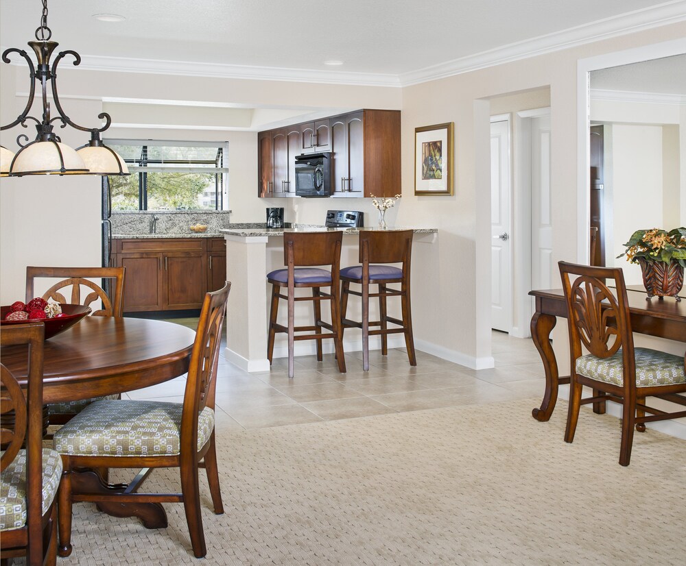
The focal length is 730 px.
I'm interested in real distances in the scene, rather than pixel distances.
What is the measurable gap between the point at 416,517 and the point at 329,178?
4.20 m

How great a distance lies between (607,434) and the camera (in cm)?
375

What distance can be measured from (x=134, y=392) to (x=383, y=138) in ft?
9.32

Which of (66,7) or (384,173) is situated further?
(384,173)

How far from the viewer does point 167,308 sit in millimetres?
7715

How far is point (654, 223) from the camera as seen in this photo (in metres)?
3.80

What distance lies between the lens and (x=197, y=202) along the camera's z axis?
8430 millimetres

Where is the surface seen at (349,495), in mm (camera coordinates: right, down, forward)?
(27, 870, 2977)

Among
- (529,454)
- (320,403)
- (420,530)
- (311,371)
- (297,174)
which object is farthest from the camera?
(297,174)

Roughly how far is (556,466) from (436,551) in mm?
1024

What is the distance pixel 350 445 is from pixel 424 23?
2.39 m

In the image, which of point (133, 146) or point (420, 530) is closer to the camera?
point (420, 530)

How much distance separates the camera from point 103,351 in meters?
2.38

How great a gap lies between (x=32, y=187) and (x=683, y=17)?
13.8ft

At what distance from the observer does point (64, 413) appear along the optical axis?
2865 millimetres

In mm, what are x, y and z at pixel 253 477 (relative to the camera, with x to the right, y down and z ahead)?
(-391, 849, 3174)

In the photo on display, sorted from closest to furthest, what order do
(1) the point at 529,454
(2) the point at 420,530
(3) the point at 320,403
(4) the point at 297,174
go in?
1. (2) the point at 420,530
2. (1) the point at 529,454
3. (3) the point at 320,403
4. (4) the point at 297,174

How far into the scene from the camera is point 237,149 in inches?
328

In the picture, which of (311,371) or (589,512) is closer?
(589,512)

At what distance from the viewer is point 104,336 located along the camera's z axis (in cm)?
265

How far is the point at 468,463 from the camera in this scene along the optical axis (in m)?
3.34

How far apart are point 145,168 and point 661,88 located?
19.2 feet

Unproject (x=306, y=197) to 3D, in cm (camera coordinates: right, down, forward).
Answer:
(-36, -85, 719)
